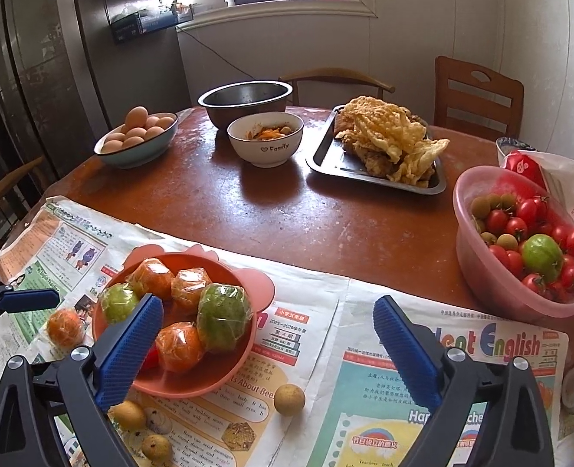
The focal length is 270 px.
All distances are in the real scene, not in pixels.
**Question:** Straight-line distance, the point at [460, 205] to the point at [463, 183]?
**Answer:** 0.047 metres

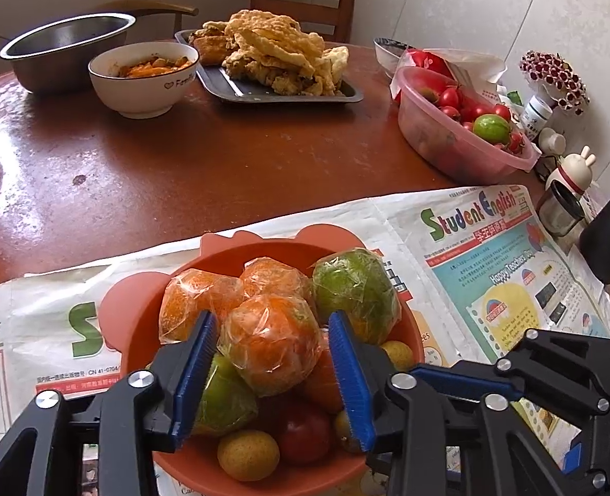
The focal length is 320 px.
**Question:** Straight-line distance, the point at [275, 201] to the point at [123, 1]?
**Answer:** 1.038 metres

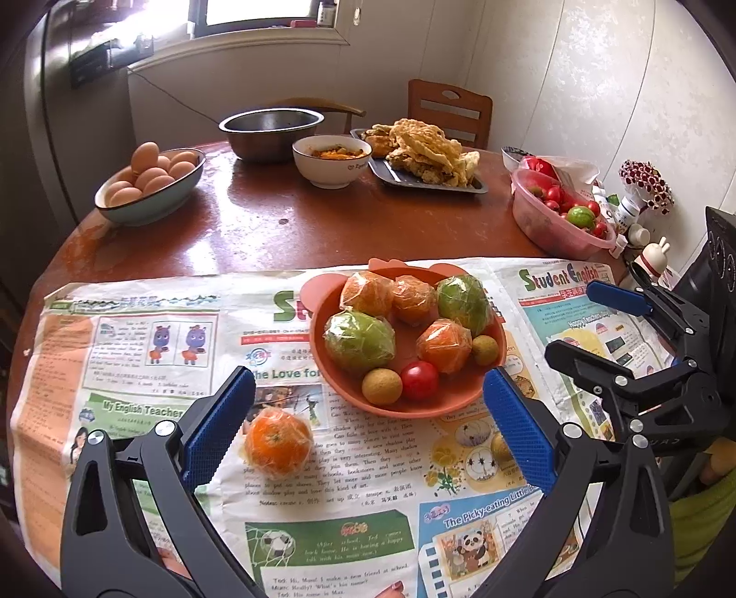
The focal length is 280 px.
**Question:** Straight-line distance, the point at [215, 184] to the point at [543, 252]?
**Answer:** 0.516 metres

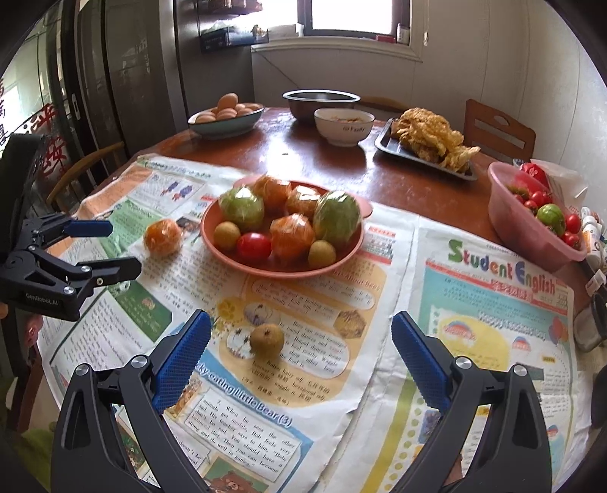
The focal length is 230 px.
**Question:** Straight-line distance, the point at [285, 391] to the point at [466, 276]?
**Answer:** 0.202 metres

